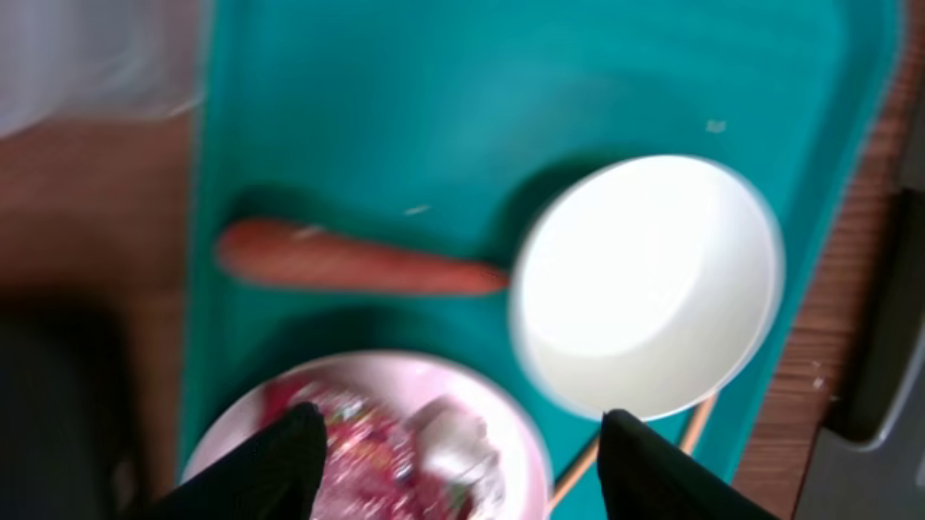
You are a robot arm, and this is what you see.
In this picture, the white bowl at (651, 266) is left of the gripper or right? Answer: The white bowl at (651, 266)? right.
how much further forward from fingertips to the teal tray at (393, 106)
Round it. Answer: 0.15 m.
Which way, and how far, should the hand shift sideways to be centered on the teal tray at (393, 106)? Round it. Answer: It's 0.03 m to the left.
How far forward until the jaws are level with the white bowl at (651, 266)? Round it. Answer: About 0.14 m along the axis.
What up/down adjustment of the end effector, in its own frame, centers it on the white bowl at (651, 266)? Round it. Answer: Move 0.04 m down.
